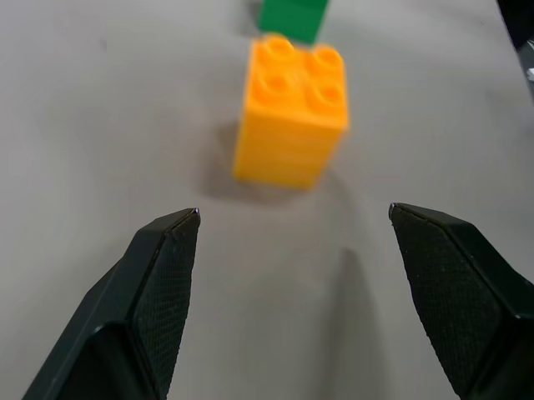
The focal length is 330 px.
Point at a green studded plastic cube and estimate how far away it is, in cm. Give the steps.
Pixel: (291, 17)
Edge pixels: (258, 22), (322, 22)
Apparent size = 322 − 258 = 64 px
Real size ≈ 3.2 cm
Depth = focal length × real size ÷ apparent size = 330 × 3.2 ÷ 64 = 16.5 cm
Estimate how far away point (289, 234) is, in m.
0.114
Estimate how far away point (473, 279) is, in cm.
6.3
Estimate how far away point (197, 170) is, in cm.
12.0
